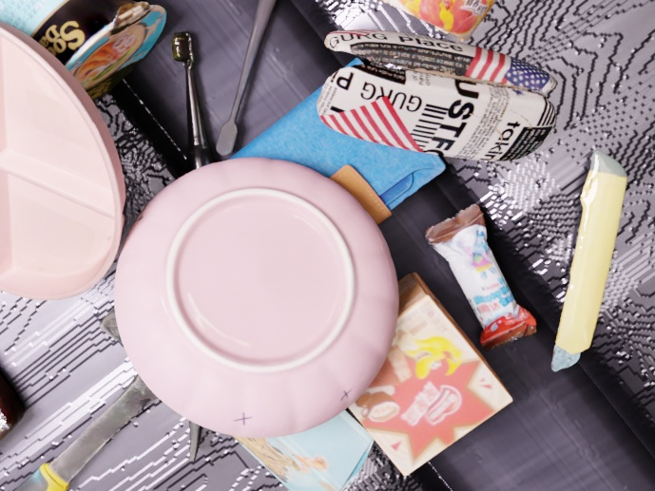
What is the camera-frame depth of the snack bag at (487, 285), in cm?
64.0
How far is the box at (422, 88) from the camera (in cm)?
60.4
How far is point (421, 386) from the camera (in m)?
0.588
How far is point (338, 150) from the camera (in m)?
0.620
